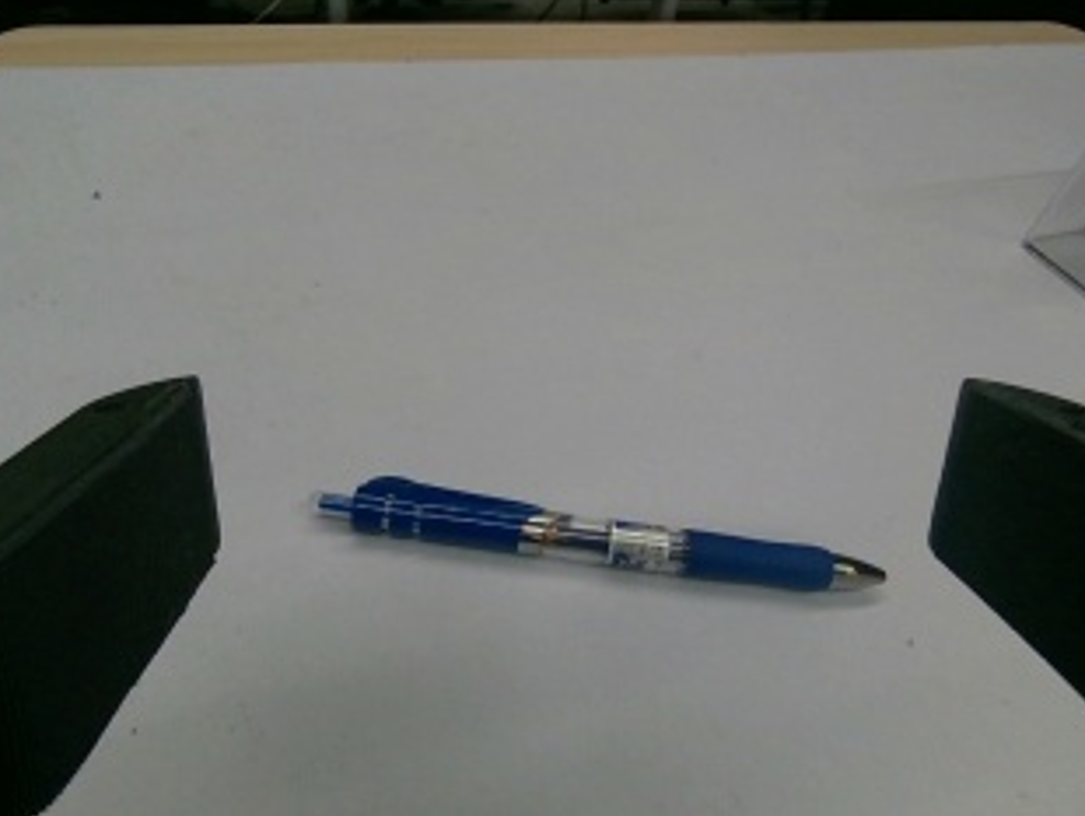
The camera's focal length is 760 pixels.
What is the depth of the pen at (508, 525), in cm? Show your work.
Actual span ≈ 14.9 cm
Opposite edges: (316, 494), (865, 585)
Span in the image = √((865 - 316)² + (585 - 494)²) = 556 px
Depth = focal length · actual span / span in the image = 760 · 14.9 / 556 = 20.4 cm
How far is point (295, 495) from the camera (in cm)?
20.6
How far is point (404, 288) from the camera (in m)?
0.269
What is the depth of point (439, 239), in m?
0.291
